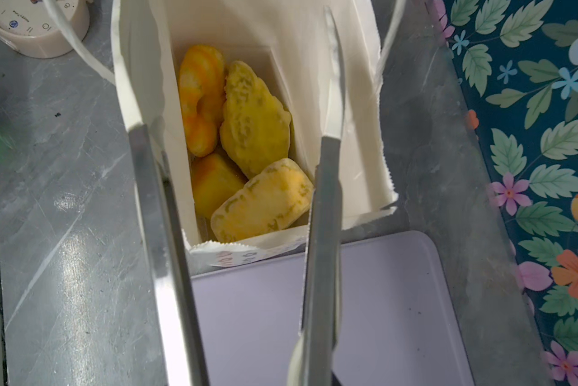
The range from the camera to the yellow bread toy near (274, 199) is 29.5 cm.
